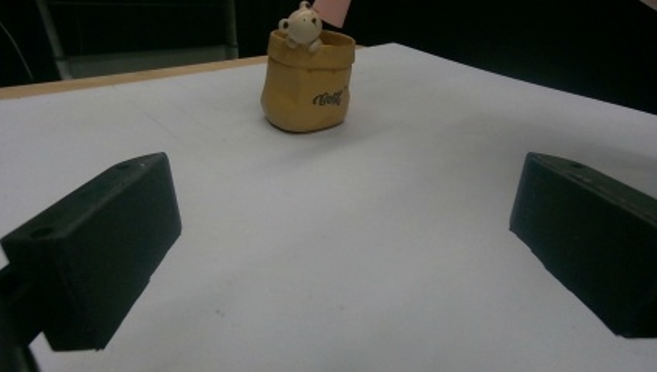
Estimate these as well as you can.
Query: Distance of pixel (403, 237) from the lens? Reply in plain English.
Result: Maybe 21.0 cm.
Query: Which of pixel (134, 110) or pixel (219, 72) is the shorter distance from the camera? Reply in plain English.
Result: That's pixel (134, 110).
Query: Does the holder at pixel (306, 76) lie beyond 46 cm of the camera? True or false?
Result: False
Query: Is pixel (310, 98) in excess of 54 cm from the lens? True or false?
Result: False
